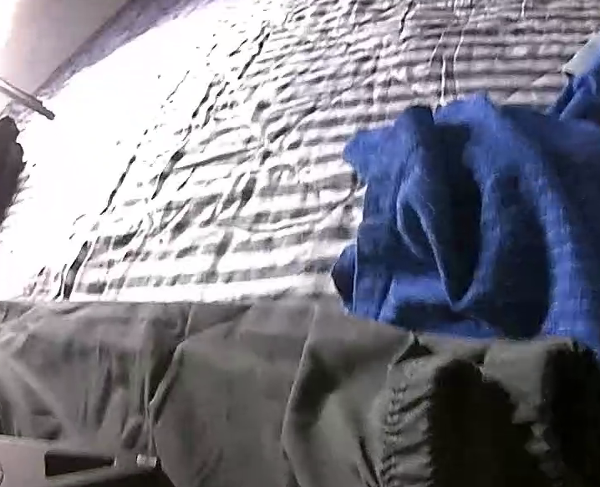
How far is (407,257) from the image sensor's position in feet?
0.543

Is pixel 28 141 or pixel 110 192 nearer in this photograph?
pixel 110 192

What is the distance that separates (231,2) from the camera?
72.8 cm

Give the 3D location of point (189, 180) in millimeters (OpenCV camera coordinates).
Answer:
(-88, -52, 402)

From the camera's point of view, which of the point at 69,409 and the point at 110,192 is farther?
the point at 110,192

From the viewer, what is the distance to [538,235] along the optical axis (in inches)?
4.88

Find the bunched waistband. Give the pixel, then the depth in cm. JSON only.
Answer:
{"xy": [473, 474], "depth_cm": 8.1}

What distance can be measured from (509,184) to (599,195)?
0.027 metres

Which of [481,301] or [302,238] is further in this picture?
[302,238]

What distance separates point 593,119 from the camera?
0.536ft

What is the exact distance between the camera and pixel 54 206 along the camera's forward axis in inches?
20.67

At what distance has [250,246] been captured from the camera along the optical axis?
0.315 m

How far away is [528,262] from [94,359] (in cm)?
26.5

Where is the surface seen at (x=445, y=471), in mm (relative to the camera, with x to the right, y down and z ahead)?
(25, 40, 81)

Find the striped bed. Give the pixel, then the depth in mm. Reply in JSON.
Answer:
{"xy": [290, 83], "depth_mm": 437}

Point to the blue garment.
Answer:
[491, 223]

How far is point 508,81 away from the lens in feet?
1.051

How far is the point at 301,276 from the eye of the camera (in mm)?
278

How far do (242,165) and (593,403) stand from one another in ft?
1.066

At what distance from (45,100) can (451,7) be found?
80.8 cm
